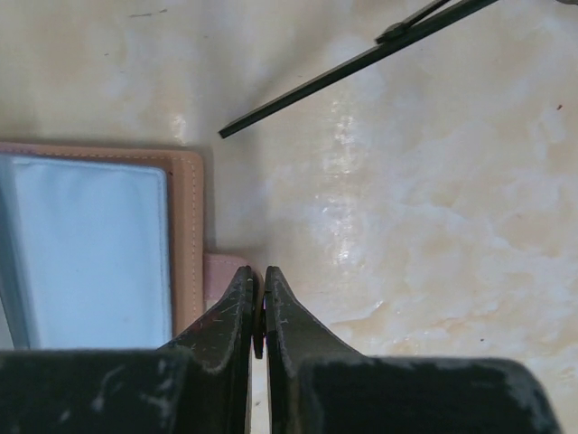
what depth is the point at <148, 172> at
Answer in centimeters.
Looks like 13.8 cm.

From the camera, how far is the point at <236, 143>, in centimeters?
About 14.5 cm from the camera.

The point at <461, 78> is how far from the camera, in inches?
It's roughly 5.7 in from the lens.

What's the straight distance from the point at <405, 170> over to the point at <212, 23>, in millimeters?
Best guess: 89 mm.

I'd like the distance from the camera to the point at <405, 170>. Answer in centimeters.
That's 15.6 cm.

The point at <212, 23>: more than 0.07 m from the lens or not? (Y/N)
Y.

